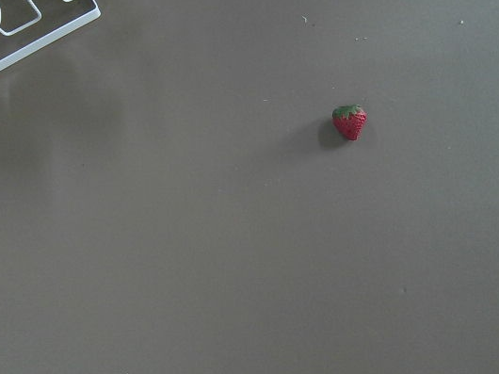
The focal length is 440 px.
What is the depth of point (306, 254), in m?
0.43
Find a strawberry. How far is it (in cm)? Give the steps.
Location: (348, 117)
Endpoints: (333, 112), (362, 126)
Apparent size = √((362 − 333)² + (126 − 112)²) = 32 px
Real size ≈ 3.2 cm
Depth = focal length × real size / apparent size = 440 × 3.2 / 32 = 44.0 cm
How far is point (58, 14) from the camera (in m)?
0.48
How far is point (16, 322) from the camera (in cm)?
41.5
